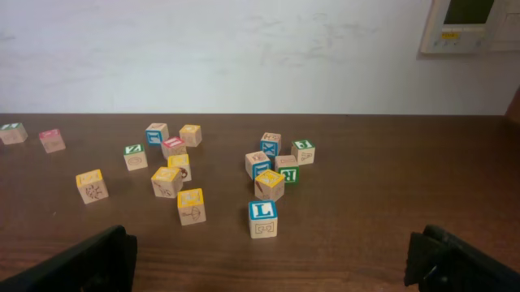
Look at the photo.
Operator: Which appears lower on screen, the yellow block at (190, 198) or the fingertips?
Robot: The fingertips.
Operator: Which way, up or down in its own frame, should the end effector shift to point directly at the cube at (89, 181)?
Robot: Down.
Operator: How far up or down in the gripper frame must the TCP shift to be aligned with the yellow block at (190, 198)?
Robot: Down 0.124 m.
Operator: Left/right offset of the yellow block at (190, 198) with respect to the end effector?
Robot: Left 0.084 m.
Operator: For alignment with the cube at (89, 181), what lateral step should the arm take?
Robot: Left 0.232 m.
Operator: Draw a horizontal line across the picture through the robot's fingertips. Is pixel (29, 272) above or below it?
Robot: Below.
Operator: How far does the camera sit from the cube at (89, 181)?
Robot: 0.359 m.
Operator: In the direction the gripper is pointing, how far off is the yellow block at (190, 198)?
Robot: 0.197 m.
